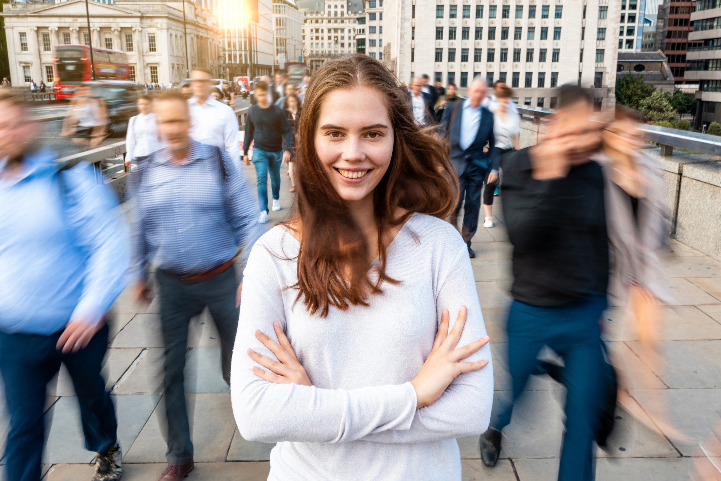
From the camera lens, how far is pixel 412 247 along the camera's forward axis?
142 centimetres

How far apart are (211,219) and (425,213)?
181 cm

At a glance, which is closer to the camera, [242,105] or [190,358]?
[190,358]

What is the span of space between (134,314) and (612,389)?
4.21 metres

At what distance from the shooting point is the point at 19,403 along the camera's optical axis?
2.44 m

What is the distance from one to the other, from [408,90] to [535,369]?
5.45 feet

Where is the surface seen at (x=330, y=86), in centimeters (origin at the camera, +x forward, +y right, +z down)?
(138, -7, -36)

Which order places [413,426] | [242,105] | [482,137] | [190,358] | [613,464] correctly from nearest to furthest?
[413,426]
[613,464]
[190,358]
[482,137]
[242,105]

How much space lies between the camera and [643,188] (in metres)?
2.55

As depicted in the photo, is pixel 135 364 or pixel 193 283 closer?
pixel 193 283

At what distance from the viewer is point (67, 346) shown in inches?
93.4

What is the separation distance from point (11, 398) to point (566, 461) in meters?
2.30

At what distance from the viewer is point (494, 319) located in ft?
16.6

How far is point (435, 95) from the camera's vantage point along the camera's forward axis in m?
13.7

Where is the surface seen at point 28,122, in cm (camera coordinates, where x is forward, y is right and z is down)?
(242, -135, -48)

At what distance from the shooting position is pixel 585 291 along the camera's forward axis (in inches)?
99.3

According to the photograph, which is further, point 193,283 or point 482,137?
point 482,137

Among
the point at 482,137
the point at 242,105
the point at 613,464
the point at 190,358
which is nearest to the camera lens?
the point at 613,464

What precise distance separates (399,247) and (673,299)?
1596 mm

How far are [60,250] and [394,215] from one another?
5.25ft

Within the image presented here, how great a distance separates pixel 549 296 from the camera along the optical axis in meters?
2.58

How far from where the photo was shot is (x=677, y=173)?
709 centimetres

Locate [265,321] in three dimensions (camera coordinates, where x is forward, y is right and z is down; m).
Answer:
(1.36, -0.22, 0.19)
